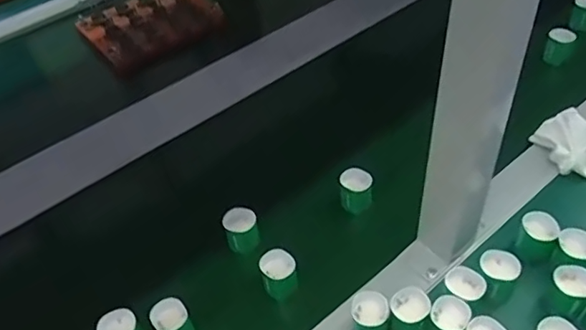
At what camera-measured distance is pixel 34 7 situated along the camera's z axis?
0.915 metres

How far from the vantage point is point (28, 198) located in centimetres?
78.2

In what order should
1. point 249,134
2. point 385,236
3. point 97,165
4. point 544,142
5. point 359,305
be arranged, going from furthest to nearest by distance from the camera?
1. point 97,165
2. point 249,134
3. point 385,236
4. point 544,142
5. point 359,305

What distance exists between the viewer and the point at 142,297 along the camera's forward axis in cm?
78.6

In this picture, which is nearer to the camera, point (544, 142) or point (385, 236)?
point (544, 142)

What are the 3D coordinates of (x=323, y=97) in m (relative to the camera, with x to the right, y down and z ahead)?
(0.038, -0.083, 0.662)

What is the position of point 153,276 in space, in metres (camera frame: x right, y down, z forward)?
(-0.206, 0.164, 0.791)

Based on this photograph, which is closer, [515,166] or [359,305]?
[359,305]

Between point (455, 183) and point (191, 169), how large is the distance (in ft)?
1.442

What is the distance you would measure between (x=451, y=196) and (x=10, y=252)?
63.0 centimetres

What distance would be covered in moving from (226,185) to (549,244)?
450mm

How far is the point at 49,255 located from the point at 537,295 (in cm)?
64.6

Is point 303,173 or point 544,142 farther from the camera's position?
point 303,173

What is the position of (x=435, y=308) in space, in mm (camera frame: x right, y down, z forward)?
(110, 111, 415)

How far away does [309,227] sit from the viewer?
28.50 inches

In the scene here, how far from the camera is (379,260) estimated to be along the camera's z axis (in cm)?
68.0

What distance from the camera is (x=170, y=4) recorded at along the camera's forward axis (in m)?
0.840

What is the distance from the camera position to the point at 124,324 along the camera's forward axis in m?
0.442

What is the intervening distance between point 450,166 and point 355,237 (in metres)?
0.282

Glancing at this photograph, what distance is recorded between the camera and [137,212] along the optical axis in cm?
79.1

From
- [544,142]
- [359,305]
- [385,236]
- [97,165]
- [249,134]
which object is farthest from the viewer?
[97,165]

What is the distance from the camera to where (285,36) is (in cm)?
79.6

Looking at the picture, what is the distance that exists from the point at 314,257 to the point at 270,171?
13.1 cm
